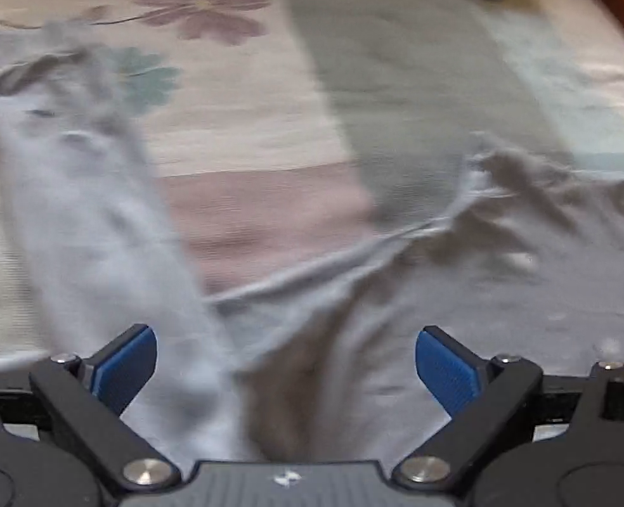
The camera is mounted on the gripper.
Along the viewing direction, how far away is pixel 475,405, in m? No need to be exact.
0.08 meters
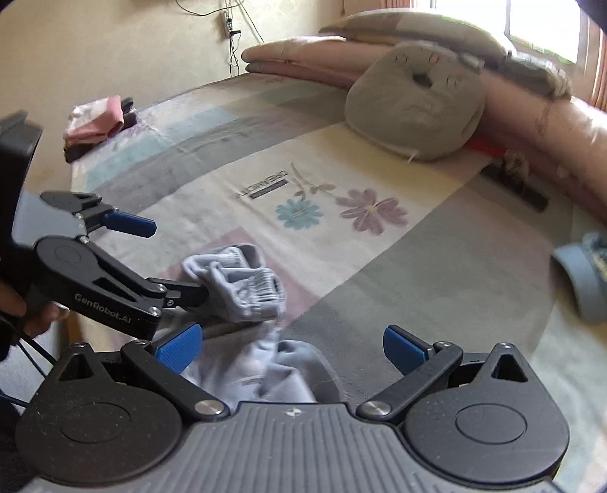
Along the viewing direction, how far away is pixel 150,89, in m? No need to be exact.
1.36 meters
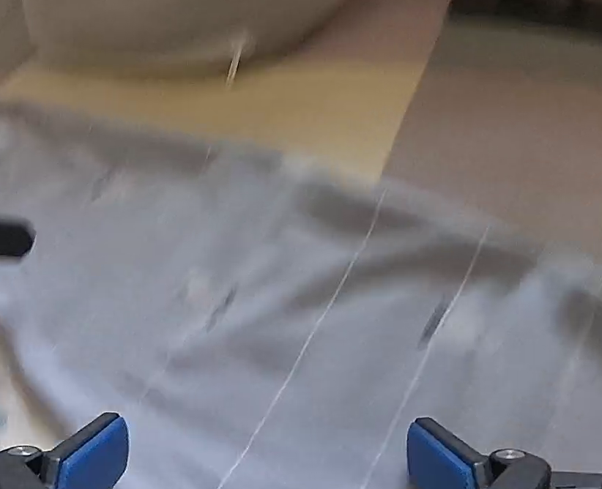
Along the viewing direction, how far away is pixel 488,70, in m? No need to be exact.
0.30 meters
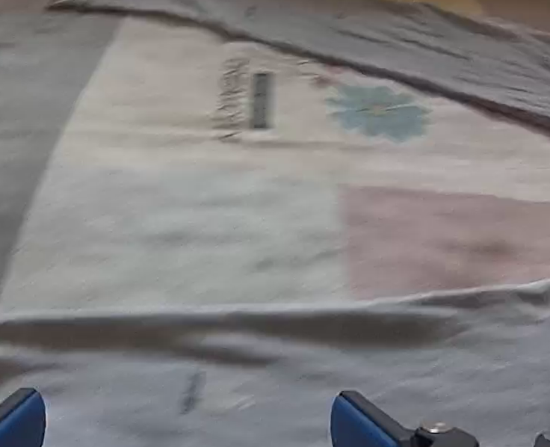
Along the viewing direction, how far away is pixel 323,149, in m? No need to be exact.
0.35 meters
